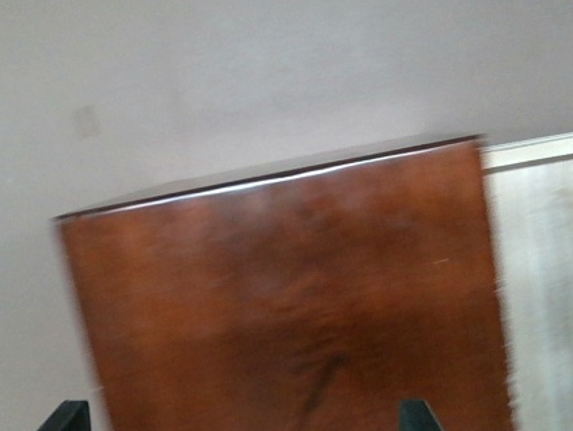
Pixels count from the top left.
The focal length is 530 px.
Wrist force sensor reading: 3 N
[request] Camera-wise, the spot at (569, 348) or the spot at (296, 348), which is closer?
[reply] spot at (296, 348)
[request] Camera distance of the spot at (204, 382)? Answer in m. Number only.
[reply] 0.324
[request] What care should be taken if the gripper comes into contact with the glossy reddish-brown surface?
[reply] Touch it gently to avoid scratches.
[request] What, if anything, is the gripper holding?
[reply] Nothing.
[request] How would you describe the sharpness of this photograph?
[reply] The photograph is noticeably blurred.
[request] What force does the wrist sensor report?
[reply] 3 N
